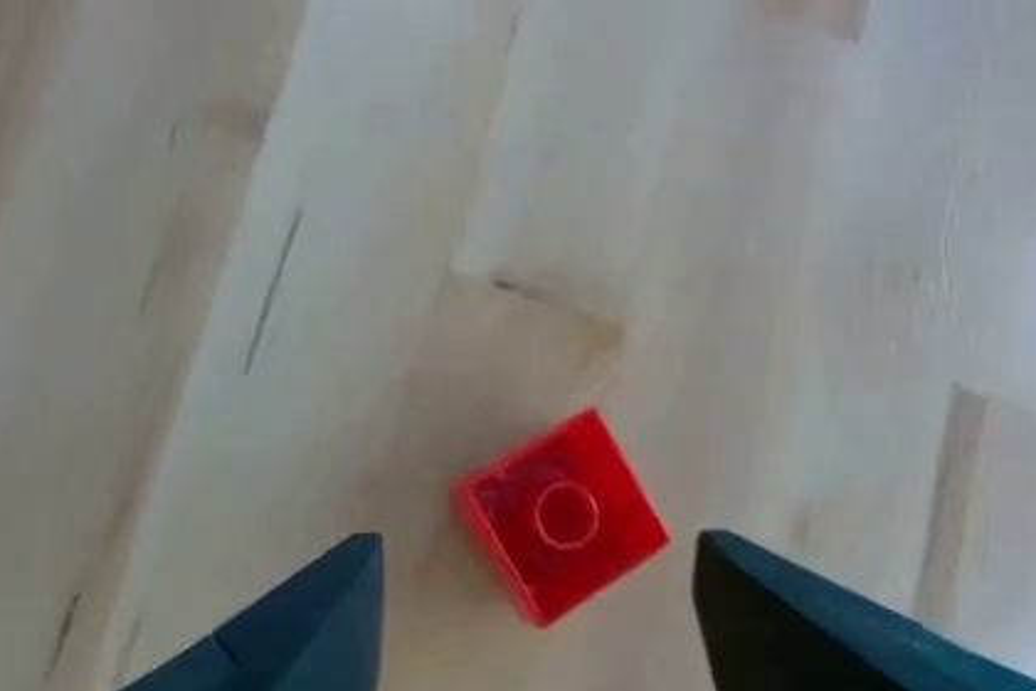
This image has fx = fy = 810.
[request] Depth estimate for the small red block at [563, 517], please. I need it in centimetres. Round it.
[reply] 16
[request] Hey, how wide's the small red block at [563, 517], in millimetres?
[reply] 31
